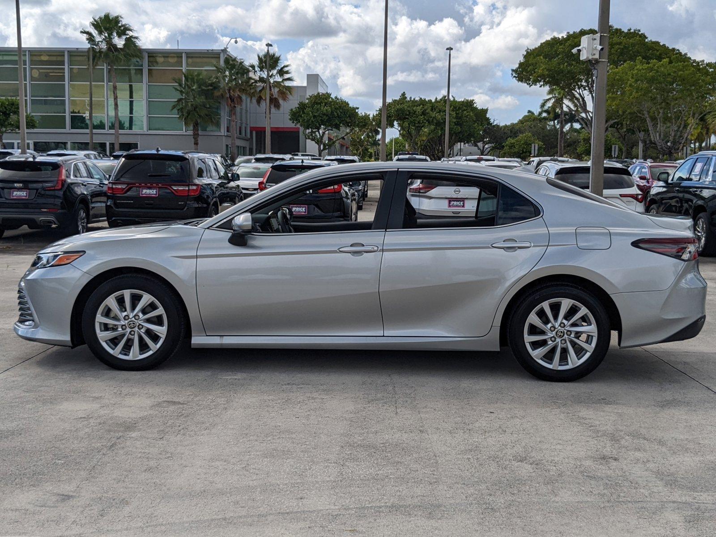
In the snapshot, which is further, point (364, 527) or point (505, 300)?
point (505, 300)

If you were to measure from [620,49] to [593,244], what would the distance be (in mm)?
51645

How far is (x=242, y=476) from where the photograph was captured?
4.09 meters

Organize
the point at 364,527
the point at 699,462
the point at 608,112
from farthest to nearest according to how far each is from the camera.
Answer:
1. the point at 608,112
2. the point at 699,462
3. the point at 364,527

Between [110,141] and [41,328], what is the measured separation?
192ft

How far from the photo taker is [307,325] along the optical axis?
5.97m

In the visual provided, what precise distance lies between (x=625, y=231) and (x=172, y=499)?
3716mm

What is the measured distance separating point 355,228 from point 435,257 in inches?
30.5

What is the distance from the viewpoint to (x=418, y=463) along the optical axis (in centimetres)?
429

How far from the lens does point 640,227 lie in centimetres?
592

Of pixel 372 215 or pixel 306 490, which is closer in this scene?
pixel 306 490

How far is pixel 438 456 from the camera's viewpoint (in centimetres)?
441

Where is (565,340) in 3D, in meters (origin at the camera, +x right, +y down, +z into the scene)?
(1.48, 0.51, 5.82)

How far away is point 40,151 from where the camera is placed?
61.1 metres

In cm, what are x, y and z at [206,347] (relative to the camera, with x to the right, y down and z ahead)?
(-112, 59, 608)

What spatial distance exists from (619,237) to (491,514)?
2.83 m

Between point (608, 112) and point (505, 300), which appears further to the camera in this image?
point (608, 112)

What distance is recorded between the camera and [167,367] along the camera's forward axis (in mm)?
6254

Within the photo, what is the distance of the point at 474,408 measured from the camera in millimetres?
5301

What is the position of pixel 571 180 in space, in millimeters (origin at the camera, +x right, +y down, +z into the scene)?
(4115, -1702, 15766)

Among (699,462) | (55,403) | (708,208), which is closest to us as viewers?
(699,462)

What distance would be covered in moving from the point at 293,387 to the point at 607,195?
1102 centimetres

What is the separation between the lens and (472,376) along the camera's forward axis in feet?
20.1
